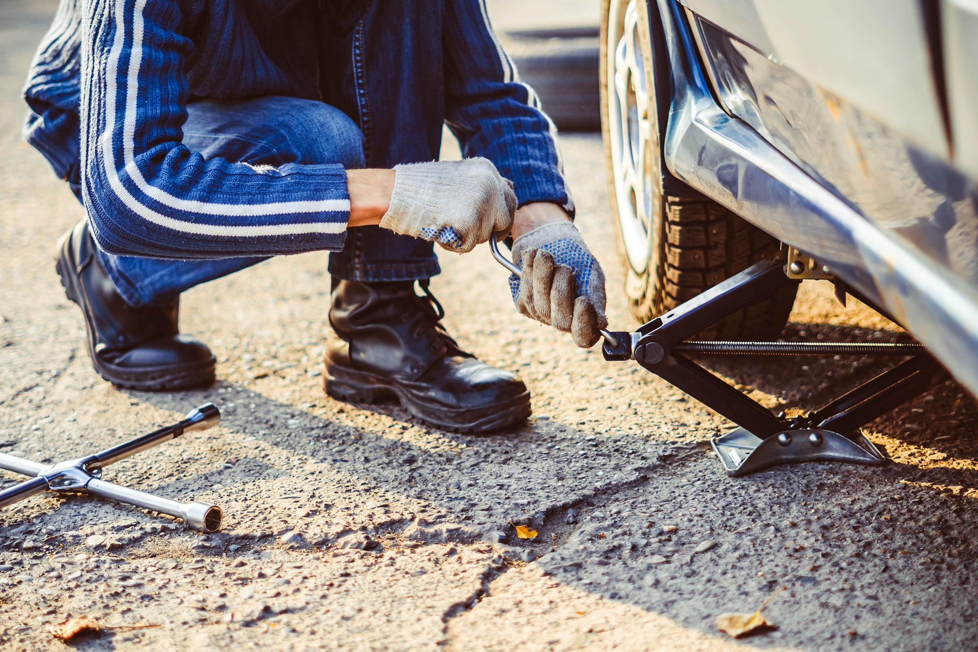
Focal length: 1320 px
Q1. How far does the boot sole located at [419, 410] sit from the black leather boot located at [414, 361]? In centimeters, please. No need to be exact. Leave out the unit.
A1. 6

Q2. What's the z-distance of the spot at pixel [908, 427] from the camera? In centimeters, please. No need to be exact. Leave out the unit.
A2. 147

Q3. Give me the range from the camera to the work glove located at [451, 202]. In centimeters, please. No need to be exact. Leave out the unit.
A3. 134

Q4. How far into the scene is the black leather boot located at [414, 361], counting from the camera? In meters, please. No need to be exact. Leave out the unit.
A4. 1.61

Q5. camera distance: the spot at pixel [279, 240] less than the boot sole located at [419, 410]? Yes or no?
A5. yes

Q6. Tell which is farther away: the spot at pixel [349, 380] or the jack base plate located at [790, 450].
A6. spot at pixel [349, 380]

